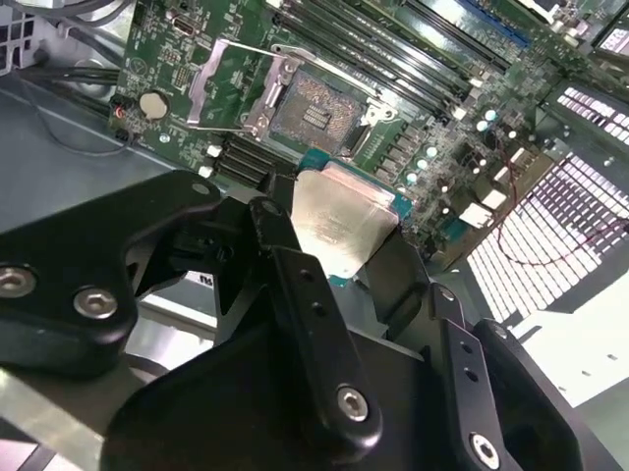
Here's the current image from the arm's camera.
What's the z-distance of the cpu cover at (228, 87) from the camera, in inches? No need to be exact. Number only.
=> 11
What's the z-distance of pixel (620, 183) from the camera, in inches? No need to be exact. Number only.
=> 9
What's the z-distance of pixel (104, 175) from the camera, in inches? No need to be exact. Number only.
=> 11
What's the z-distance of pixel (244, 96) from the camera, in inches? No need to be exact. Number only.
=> 12
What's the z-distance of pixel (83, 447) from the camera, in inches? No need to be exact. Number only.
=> 2
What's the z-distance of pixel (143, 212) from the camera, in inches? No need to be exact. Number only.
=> 3
